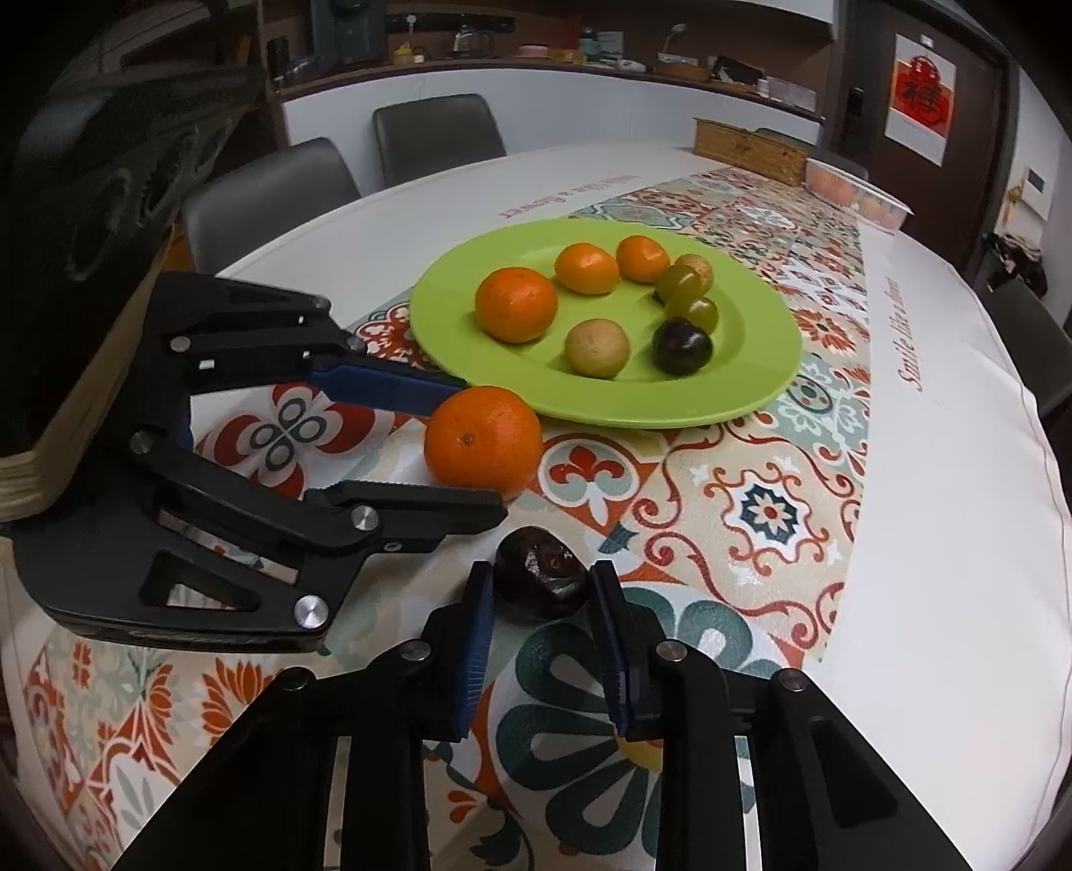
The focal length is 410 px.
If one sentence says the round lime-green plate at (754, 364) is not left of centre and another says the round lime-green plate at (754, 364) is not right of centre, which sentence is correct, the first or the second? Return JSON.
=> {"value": "the first"}
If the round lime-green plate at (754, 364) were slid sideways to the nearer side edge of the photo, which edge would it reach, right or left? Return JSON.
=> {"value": "right"}
